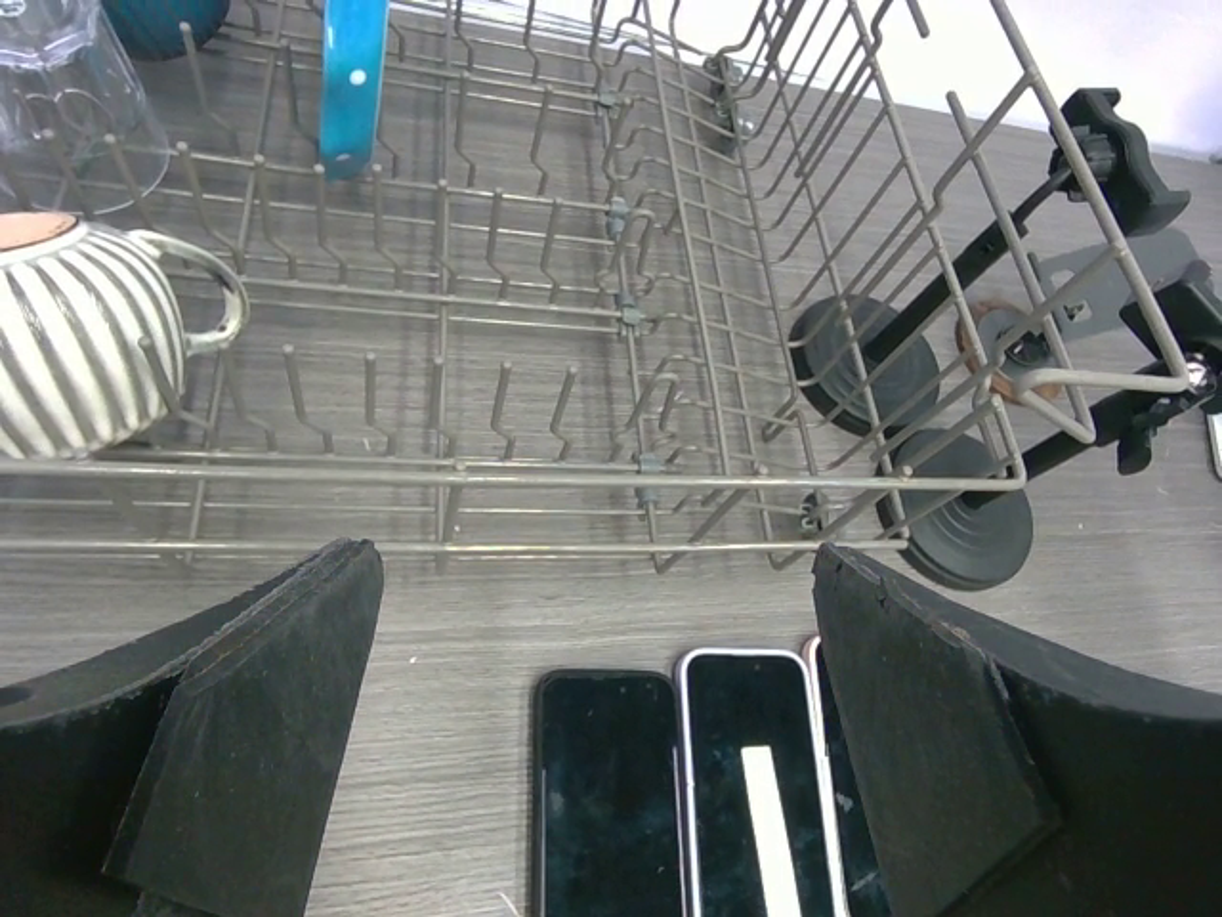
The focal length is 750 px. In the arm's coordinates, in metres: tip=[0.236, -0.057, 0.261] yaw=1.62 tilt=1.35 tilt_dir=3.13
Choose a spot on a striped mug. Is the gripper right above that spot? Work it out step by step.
Striped mug: at (90, 319)
Spot straight below the gripper: (472, 720)
Gap right in the picture ≈ -0.158 m
Gap up in the picture ≈ 0.115 m
Picture right, in the arm's axes = (cos(yaw), sin(yaw)) = (cos(1.62), sin(1.62)) = (-0.049, 0.999)
Picture up, in the arm's axes = (-sin(yaw), cos(yaw)) = (-0.999, -0.049)
Move = gap right × picture right + gap up × picture up = -0.158 × (-0.049, 0.999) + 0.115 × (-0.999, -0.049) = (-0.107, -0.163) m
Goal = tip + move = (0.236, -0.057) + (-0.107, -0.163) = (0.129, -0.220) m
Length of the move = √((-0.107)² + (-0.163)²) = 0.195 m
Lined up (within 0.02 m)? 0.195 ≥ 0.02, so no
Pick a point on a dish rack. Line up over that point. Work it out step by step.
Dish rack: at (545, 363)
Spot straight below the gripper: (472, 720)
Gap right in the picture ≈ 0.028 m
Gap up in the picture ≈ 0.207 m
Picture right, in the arm's axes = (cos(yaw), sin(yaw)) = (cos(1.62), sin(1.62)) = (-0.049, 0.999)
Picture up, in the arm's axes = (-sin(yaw), cos(yaw)) = (-0.999, -0.049)
Move = gap right × picture right + gap up × picture up = 0.028 × (-0.049, 0.999) + 0.207 × (-0.999, -0.049) = (-0.208, 0.018) m
Goal = tip + move = (0.236, -0.057) + (-0.208, 0.018) = (0.028, -0.039) m
Length of the move = √((-0.208)² + 0.018²) = 0.209 m
Lined up already (within 0.02 m)? 0.209 ≥ 0.02, so no
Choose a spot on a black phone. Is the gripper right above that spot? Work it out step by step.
Black phone: at (608, 860)
Spot straight below the gripper: (472, 720)
Gap right in the picture ≈ 0.065 m
Gap up in the picture ≈ -0.062 m
Picture right, in the arm's axes = (cos(yaw), sin(yaw)) = (cos(1.62), sin(1.62)) = (-0.049, 0.999)
Picture up, in the arm's axes = (-sin(yaw), cos(yaw)) = (-0.999, -0.049)
Move = gap right × picture right + gap up × picture up = 0.065 × (-0.049, 0.999) + (-0.062) × (-0.999, -0.049) = (0.059, 0.068) m
Goal = tip + move = (0.236, -0.057) + (0.059, 0.068) = (0.295, 0.011) m
Length of the move = √(0.059² + 0.068²) = 0.090 m
Lined up (within 0.02 m)? 0.090 ≥ 0.02, so no
